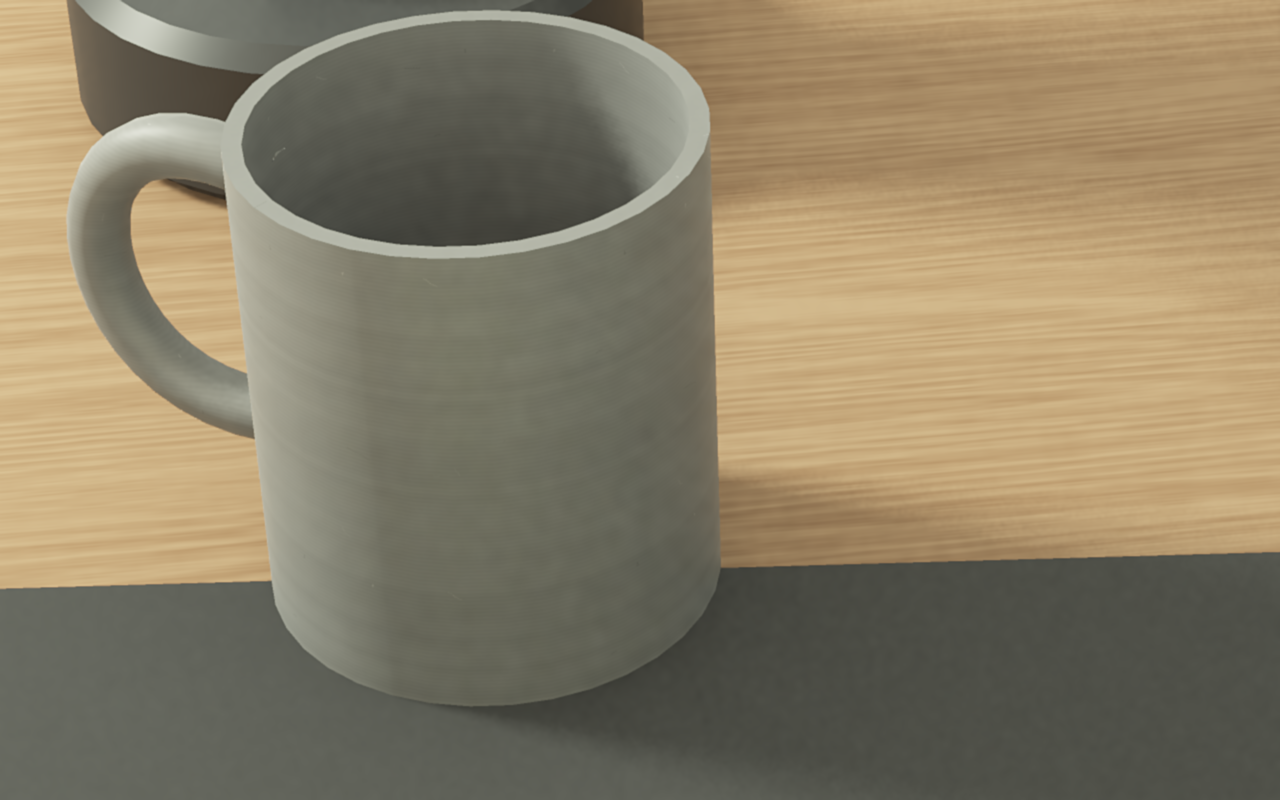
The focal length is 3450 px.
Question: In this image, is the spot at pixel (526, 198) over 72cm away from the camera? Answer yes or no.
Answer: No

Question: Find the real distance, not the image one, between the mug at (455, 384) and the spot at pixel (449, 8).
Answer: 16cm

Question: What depth does the camera see the spot at pixel (511, 702) at?
Answer: 52cm

Question: Give me the depth of the mug at (455, 384).
Answer: 48cm

Question: From where this photo was taken, how far away is the spot at pixel (670, 254)?
Answer: 49cm

Question: Distance from the spot at pixel (511, 702) to the spot at pixel (425, 156)?
Answer: 9cm

